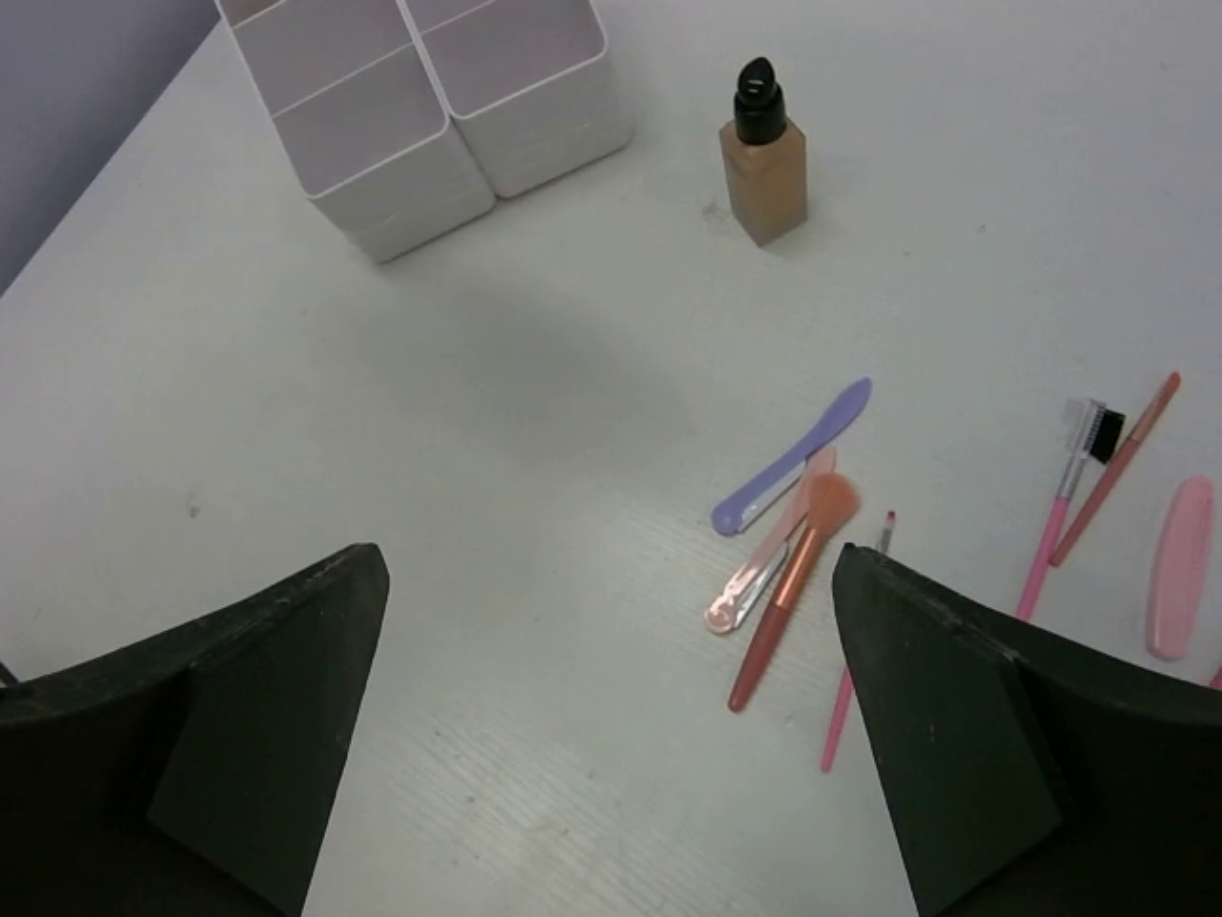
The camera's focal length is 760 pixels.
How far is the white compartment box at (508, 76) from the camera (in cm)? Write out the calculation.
Real span ≈ 9.4 cm
Endpoints: (445, 104), (604, 34)
Apparent span = sqrt((604 - 445)^2 + (104 - 34)^2) = 174 px
Distance = focal length * real span / apparent span = 760 * 9.4 / 174 = 41.1 cm
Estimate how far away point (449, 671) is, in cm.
37.6
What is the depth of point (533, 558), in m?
0.39
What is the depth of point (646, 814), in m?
0.33
